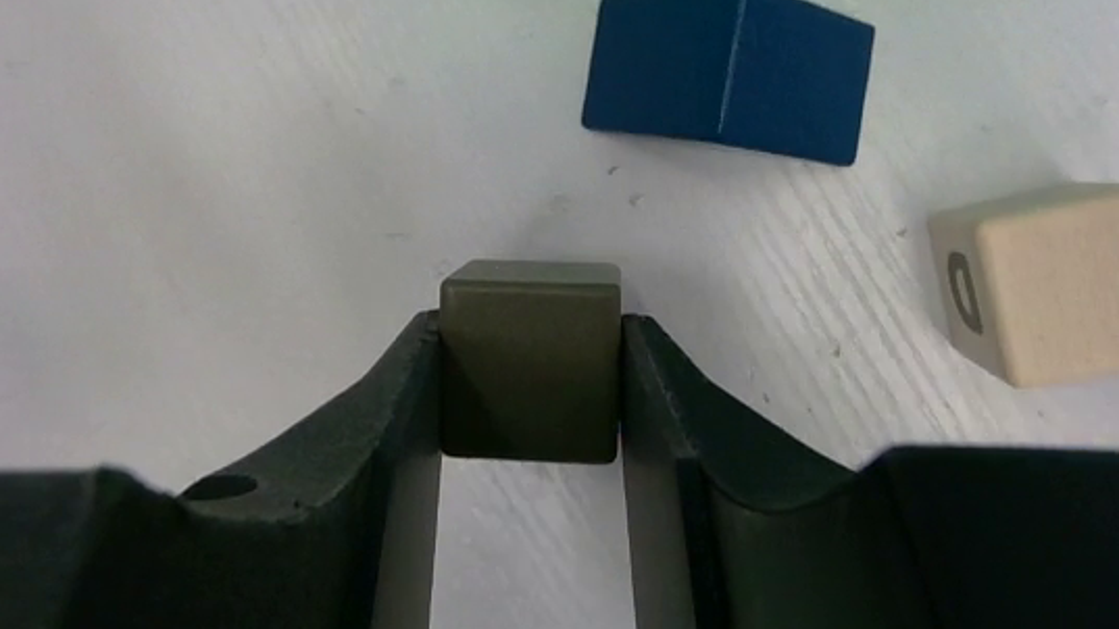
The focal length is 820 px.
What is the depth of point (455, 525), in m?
0.187
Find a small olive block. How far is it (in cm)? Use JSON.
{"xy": [532, 330], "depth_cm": 13.3}
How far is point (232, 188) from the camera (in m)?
0.195
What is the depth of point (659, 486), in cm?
9.2
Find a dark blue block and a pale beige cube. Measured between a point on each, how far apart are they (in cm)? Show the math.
Dark blue block: at (726, 63), depth ≈ 14.9 cm
Pale beige cube: at (1063, 292), depth ≈ 13.8 cm
Gap in the image plane ≈ 6.9 cm
Depth gap = 14.9 - 13.8 = 1.1 cm
Distance = √(gap in the image plane² + depth gap²) = √(6.9² + 1.1²) = 7.0 cm
